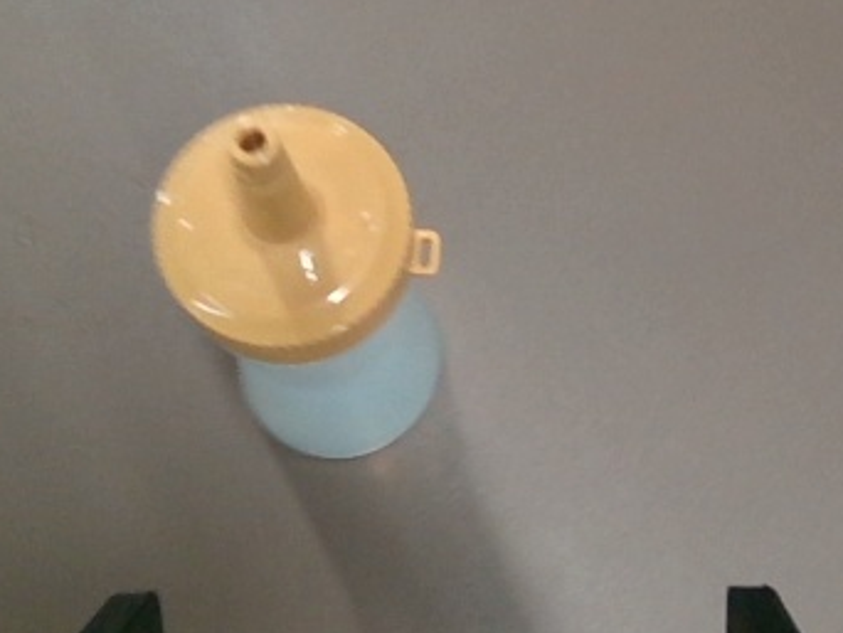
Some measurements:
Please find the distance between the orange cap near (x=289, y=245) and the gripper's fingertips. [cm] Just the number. 7.5
